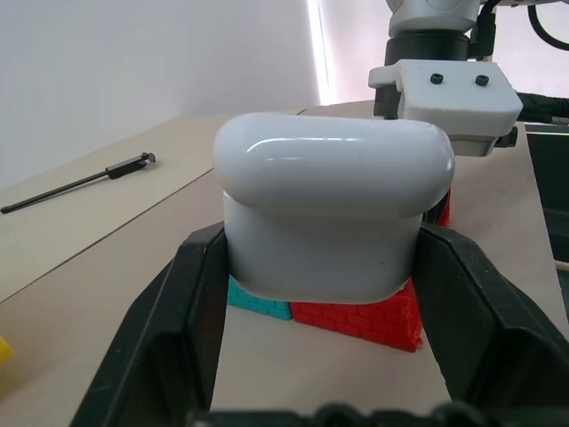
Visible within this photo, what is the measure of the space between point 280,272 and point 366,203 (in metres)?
0.031

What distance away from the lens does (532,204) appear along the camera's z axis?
27.5cm

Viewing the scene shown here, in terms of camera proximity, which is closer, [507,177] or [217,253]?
[217,253]

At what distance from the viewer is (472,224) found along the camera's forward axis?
0.867 ft

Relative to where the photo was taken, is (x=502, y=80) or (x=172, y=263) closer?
(x=172, y=263)

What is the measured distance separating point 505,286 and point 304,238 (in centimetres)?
4.3

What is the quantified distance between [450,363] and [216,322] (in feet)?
0.169

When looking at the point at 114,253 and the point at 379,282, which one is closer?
the point at 379,282

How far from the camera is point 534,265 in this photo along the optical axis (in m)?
0.213

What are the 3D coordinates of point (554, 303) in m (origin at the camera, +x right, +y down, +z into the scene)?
(0.143, 0.046, 0.183)

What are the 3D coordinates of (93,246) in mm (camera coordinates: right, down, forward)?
(-189, 30, 343)

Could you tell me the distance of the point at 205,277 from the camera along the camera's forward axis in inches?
2.83

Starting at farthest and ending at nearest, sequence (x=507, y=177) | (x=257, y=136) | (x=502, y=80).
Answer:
(x=507, y=177) > (x=502, y=80) > (x=257, y=136)

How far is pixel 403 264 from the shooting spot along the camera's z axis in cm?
8.9

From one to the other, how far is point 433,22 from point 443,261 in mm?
186

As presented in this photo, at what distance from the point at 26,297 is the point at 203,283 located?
0.972ft

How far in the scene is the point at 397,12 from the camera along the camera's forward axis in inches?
8.47

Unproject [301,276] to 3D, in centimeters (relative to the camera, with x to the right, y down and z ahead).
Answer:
(0.4, 1.5, 9.1)

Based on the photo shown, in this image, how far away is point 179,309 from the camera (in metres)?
0.063

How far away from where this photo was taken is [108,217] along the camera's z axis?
0.401m

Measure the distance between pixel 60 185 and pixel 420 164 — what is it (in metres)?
0.612

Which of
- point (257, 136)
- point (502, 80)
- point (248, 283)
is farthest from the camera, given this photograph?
point (502, 80)

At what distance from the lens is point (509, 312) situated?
6.1 centimetres
